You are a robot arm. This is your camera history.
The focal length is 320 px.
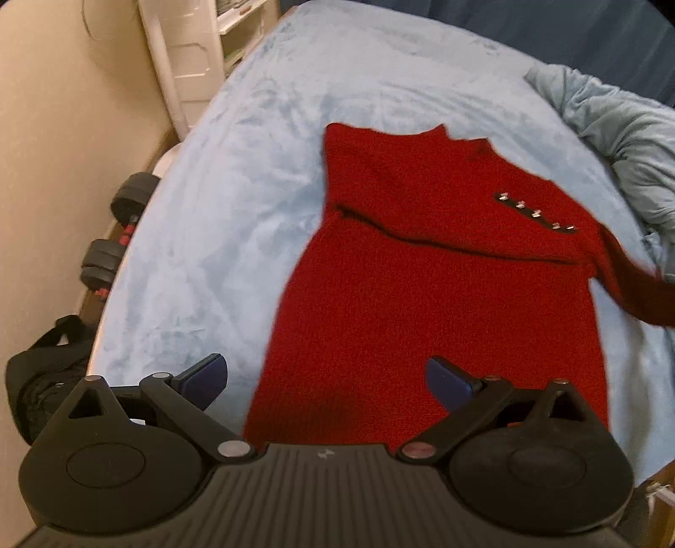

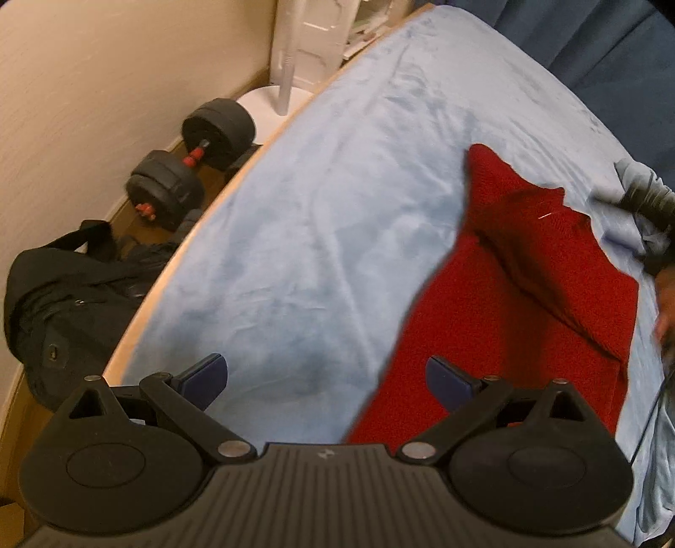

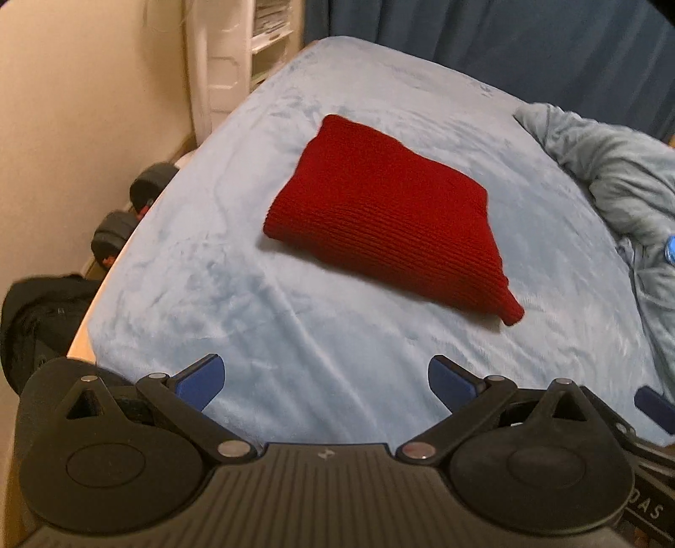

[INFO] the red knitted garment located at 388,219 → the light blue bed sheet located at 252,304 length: 6.2in
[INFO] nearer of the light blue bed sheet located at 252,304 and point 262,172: the light blue bed sheet located at 252,304
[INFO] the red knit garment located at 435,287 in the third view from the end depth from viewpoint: 13.6in
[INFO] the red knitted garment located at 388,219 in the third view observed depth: 12.2in
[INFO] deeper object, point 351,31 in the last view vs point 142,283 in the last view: point 351,31 in the last view
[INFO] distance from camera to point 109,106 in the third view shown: 24.3in
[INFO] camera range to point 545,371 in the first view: 12.3in
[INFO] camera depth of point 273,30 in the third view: 37.2in
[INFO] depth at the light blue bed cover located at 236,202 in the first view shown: 14.4in
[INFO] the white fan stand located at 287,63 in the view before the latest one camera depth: 28.9in
